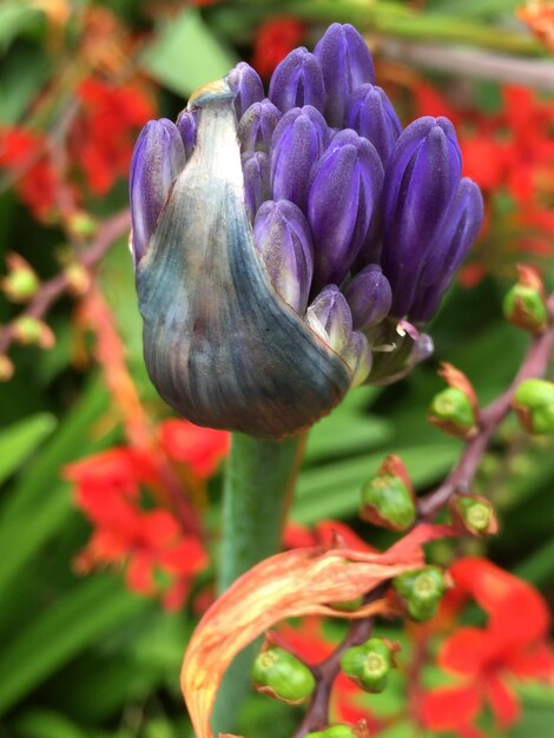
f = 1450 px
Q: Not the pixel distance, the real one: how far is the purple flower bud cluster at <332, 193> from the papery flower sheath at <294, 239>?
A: 0.9 cm
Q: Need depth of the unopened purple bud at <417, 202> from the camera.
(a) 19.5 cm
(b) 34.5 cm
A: (a) 19.5 cm
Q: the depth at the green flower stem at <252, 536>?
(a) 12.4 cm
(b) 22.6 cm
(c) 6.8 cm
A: (b) 22.6 cm
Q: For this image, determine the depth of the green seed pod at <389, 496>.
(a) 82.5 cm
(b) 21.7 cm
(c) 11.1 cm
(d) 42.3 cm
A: (b) 21.7 cm
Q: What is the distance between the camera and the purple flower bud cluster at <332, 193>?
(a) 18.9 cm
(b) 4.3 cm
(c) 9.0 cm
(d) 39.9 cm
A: (a) 18.9 cm
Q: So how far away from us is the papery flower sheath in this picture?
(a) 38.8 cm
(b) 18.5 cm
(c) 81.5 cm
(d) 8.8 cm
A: (b) 18.5 cm
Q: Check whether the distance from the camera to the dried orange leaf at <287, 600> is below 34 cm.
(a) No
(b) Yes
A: (b) Yes
